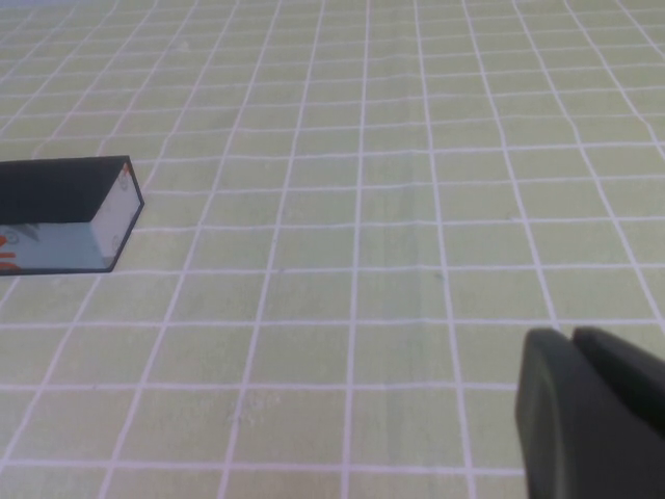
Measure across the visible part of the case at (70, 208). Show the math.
Actual size: about 7.3 cm
Endpoints: (69, 158), (73, 273)
Size in pixels = sqrt((73 - 69)^2 + (273 - 158)^2) = 115 px
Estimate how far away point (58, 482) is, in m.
0.27
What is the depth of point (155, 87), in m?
0.55
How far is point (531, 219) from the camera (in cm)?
37.8
